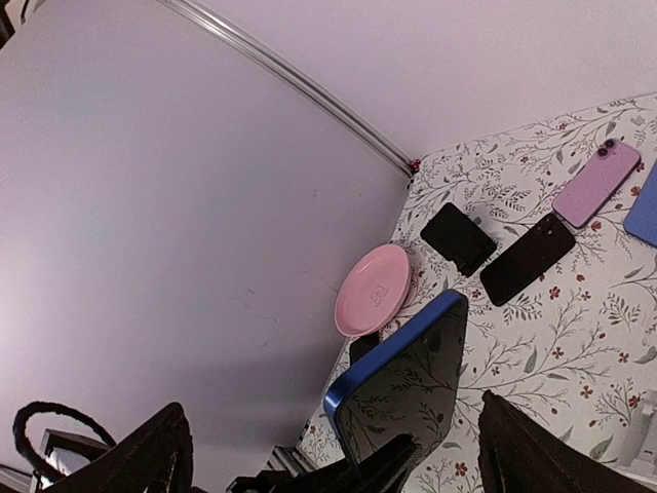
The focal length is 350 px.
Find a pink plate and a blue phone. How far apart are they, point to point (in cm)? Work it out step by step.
Pink plate: pixel (373, 293), depth ≈ 68.1 cm
Blue phone: pixel (397, 390), depth ≈ 12.3 cm
Difference across the image ≈ 7.2 cm
Depth difference = 68.1 - 12.3 = 55.8 cm
Total distance = sqrt(difference across the image^2 + depth difference^2) = sqrt(7.2^2 + 55.8^2) = 56.3 cm
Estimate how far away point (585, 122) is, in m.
0.434
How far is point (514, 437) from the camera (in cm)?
7.3
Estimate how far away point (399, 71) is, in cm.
59.3
